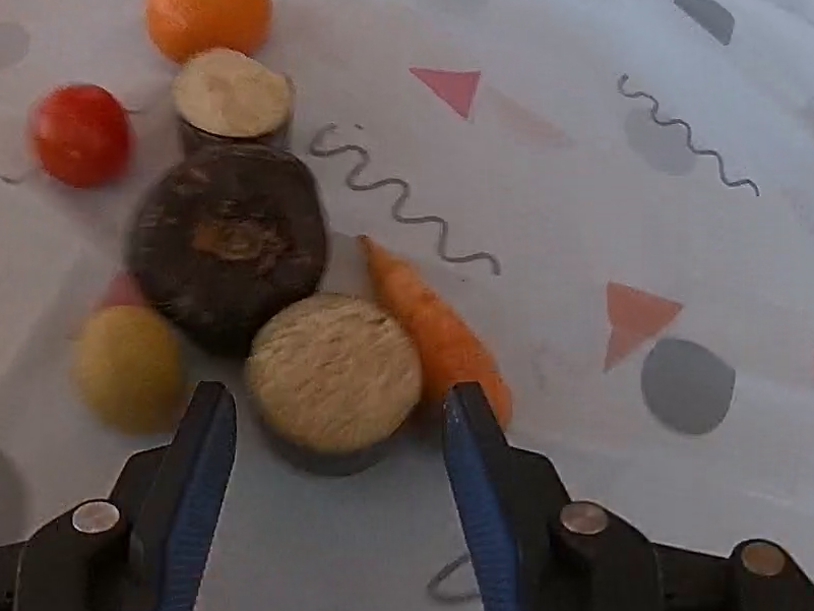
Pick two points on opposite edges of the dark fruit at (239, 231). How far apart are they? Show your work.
True size ≈ 4.7 cm
Edges: (155, 308), (309, 169)
Size in pixels = √((309 − 155)² + (308 − 169)²) = 207 px
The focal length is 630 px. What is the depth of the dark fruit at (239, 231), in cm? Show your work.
Depth = focal length × true size / size in pixels = 630 × 4.7 / 207 = 14.3 cm
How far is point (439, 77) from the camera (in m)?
0.202
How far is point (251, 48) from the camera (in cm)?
19.2
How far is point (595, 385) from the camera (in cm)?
14.8
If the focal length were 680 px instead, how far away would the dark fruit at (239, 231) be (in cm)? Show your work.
Depth = focal length × true size / size in pixels = 680 × 4.7 / 207 = 15.4 cm
